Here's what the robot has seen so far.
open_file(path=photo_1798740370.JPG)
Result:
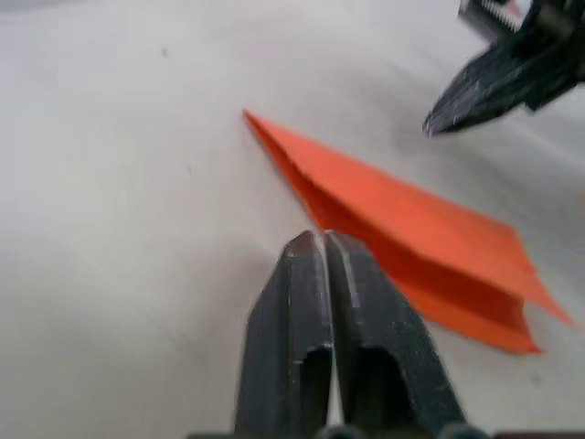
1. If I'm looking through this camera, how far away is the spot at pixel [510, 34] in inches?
approximately 7 in
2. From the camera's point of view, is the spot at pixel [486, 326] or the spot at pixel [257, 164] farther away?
the spot at pixel [257, 164]
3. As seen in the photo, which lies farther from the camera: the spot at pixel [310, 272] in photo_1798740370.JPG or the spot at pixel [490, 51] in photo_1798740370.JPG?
the spot at pixel [490, 51] in photo_1798740370.JPG
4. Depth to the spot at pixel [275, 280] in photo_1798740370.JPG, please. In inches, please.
approximately 3 in
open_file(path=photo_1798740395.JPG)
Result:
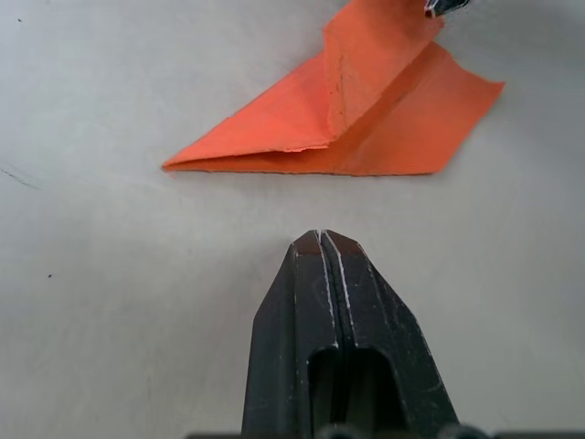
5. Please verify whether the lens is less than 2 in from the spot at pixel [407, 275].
no
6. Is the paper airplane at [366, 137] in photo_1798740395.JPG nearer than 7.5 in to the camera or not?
yes
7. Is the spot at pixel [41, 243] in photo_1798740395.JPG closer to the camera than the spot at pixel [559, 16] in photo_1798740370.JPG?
yes
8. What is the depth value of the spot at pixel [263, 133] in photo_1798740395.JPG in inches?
approximately 5 in
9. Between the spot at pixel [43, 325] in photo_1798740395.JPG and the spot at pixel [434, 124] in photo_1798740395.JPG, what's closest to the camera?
the spot at pixel [43, 325] in photo_1798740395.JPG
